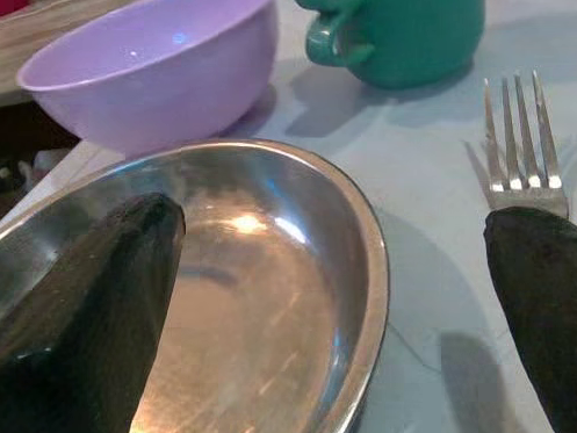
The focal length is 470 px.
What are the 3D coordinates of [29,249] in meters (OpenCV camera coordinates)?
(-0.101, 0.013, 0.185)

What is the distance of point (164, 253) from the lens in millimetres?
91

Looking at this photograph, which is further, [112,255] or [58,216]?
[58,216]

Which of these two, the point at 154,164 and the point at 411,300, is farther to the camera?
the point at 154,164

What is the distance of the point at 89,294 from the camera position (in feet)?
0.211

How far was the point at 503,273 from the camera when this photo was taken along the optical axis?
9.3 centimetres

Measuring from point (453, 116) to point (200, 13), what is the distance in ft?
0.568

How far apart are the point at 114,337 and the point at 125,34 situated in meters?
0.268

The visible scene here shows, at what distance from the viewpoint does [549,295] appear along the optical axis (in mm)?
76

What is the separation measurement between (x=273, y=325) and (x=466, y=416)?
5.8 centimetres

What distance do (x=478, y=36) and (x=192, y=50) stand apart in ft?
0.443

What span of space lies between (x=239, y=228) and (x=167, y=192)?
0.037 metres

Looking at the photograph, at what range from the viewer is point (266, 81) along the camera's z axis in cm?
24.9

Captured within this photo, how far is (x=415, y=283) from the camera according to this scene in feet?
0.480

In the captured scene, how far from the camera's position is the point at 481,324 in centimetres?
13.1

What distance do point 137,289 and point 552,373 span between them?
0.226ft

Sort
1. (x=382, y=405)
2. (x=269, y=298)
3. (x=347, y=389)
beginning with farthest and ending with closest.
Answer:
(x=269, y=298), (x=382, y=405), (x=347, y=389)

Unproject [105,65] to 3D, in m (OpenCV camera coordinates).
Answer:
(-0.111, -0.092, 0.281)

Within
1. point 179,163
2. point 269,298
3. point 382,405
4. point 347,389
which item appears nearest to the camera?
point 347,389

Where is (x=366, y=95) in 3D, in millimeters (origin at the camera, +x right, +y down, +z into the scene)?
(42, -64, 245)

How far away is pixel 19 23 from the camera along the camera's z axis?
0.721 meters

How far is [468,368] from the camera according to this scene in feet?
0.404

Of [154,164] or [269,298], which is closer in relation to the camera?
[269,298]
